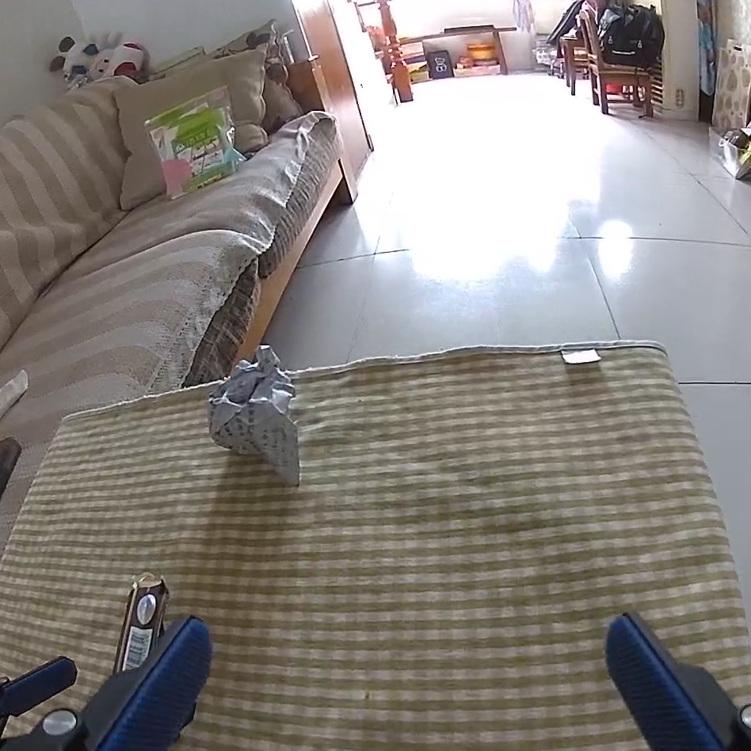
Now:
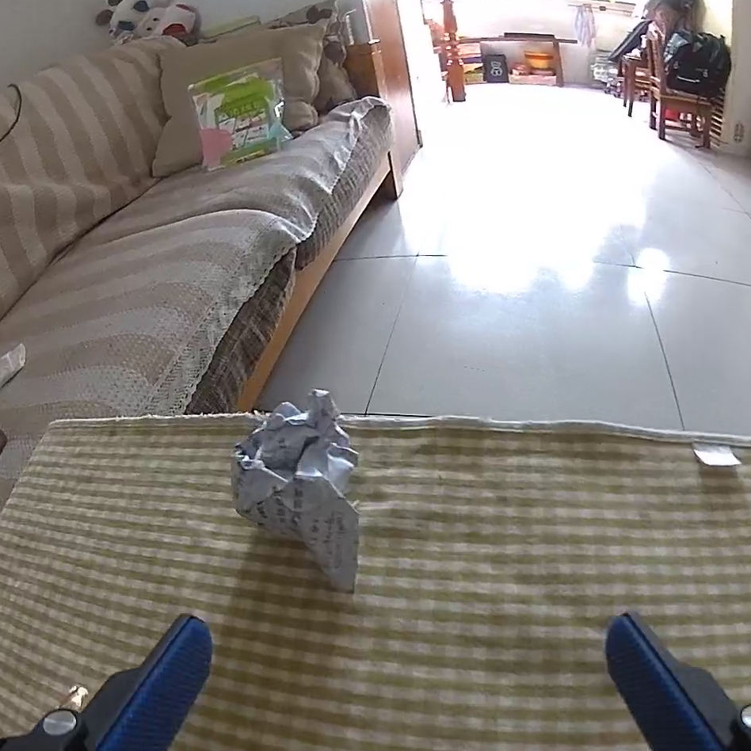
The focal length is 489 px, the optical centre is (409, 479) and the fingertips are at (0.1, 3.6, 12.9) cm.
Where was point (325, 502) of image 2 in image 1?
[271, 417]
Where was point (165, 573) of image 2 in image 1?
[164, 499]
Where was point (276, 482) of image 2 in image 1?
[236, 408]
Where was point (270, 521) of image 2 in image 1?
[234, 438]
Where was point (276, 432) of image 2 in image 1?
[236, 378]
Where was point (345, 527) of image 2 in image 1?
[287, 435]
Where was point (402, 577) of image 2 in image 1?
[333, 470]
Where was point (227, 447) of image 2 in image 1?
[206, 407]
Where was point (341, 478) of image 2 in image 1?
[282, 402]
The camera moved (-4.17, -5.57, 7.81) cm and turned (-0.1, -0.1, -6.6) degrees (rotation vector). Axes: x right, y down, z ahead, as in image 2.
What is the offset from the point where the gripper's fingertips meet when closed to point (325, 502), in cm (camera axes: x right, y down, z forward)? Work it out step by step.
Match in image 1: (271, 417)
Lens distortion: small
Corrected for the turn = (271, 417) rotated by (0.1, 0.1, 6.6) degrees = (280, 401)
Shift in y = 401 − 502 = -101 px
Pixels from centre = 401 − 479 = -78 px
Depth = (focal length × move down − pixels from centre × move ahead) ÷ shift = (489 × (-5.57) − (-78) × 7.81) ÷ (-101) = (-2723.73 − (-609.18)) ÷ (-101) = -2114.55 ÷ (-101) = 20.9 cm
Right of the camera = (x − centre x) × depth ÷ focal length = (325 − 409) × 20.9 ÷ 489 = -3.6 cm
Down from the camera = (y − centre y) × depth ÷ focal length = (502 − 479) × 20.9 ÷ 489 = 1.0 cm
Offset = (right, down, depth) − fingertips = (-3.6, 1.0, 20.9) − (0.1, 3.6, 12.9) = (-3.7, -2.6, 8.0) cm
Between the fingers? no
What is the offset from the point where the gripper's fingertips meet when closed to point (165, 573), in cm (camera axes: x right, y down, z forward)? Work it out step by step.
Match in image 1: (164, 499)
Lens distortion: too large to triangulate
Estimated depth ≈ 23.2 cm
Right of the camera ≈ -12.9 cm
Down from the camera ≈ 5.0 cm
Offset = (right, down, depth) − fingertips = (-12.9, 5.0, 23.2) − (0.1, 3.6, 12.9) = (-13.0, 1.4, 10.3) cm
Between the fingers? no
